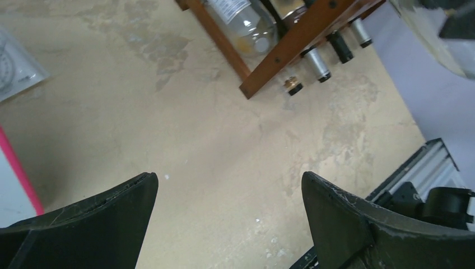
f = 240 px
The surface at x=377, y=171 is 0.0 centimetres above the table.
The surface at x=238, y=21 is 7.0 centimetres above the table.
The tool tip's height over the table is 24.2 centimetres.
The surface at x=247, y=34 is 5.9 centimetres above the table.
